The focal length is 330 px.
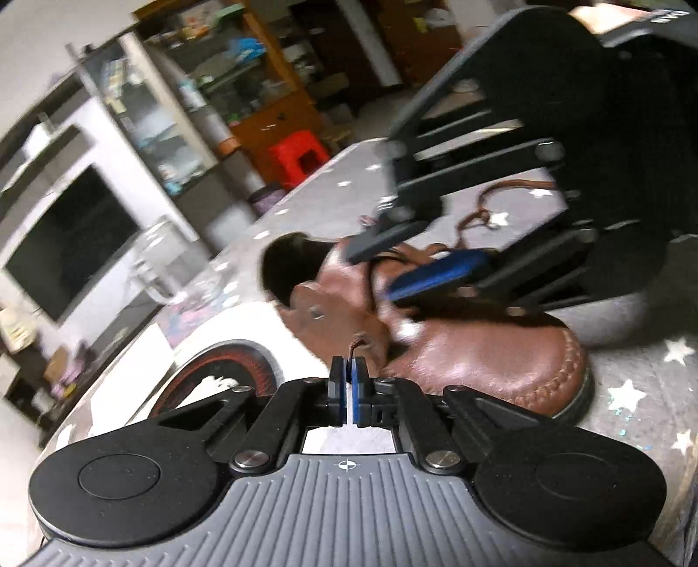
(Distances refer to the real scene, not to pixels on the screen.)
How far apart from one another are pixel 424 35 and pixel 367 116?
54.45 inches

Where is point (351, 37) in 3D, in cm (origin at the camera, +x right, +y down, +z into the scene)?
(6.1, -370.8, 380.7)

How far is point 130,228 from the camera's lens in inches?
73.12

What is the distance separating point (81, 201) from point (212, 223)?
1.002 meters

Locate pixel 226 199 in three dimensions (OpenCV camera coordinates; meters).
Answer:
(-0.862, -0.617, 2.152)

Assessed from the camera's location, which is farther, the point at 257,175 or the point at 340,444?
the point at 257,175

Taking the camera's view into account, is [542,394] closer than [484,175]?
No

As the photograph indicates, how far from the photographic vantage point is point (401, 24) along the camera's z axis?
2633mm

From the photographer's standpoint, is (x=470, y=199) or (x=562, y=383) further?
(x=470, y=199)

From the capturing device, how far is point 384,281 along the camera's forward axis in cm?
17.4

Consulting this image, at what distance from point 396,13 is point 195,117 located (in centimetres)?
250.6

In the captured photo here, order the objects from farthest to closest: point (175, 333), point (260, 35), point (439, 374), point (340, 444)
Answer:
point (260, 35), point (175, 333), point (340, 444), point (439, 374)

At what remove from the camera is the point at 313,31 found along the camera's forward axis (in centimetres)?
362.5

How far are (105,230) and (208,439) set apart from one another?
2.357 metres

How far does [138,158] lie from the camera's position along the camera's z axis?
58.57 inches

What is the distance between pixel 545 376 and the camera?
0.417 ft

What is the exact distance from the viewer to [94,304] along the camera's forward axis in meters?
1.812

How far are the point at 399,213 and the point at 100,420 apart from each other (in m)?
0.537

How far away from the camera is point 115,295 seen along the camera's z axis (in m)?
1.910

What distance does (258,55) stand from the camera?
2.014 meters

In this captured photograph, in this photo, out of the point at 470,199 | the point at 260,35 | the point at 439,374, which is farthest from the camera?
the point at 260,35

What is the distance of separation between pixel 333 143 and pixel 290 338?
221.3 cm

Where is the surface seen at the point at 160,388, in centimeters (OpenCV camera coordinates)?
(-24.5, 13.4, 36.1)
